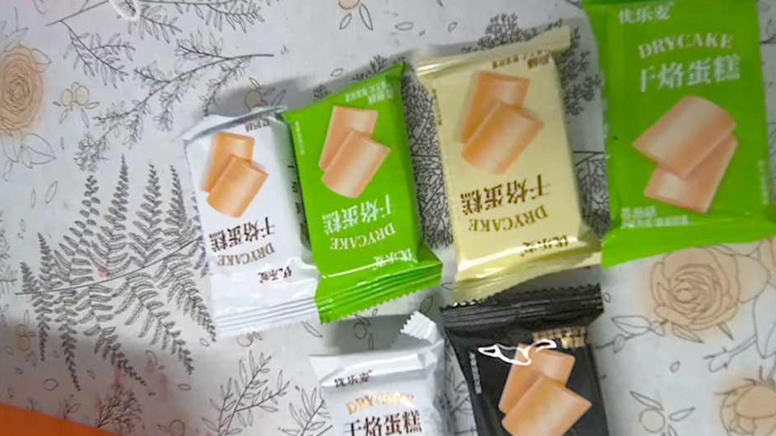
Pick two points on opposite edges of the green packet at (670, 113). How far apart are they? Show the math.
Real span ≈ 4.5 cm
Edges: (605, 118), (765, 107)
Apparent span = √((765 - 605)² + (118 - 107)²) = 160 px
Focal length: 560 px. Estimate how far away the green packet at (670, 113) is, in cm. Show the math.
Distance from the camera = focal length × real span / apparent span = 560 × 4.5 / 160 = 15.8 cm
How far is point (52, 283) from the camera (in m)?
0.28
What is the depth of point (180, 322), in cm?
25.6
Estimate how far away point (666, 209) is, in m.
0.17
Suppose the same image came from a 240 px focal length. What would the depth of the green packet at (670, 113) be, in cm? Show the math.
Distance from the camera = focal length × real span / apparent span = 240 × 4.5 / 160 = 6.8 cm
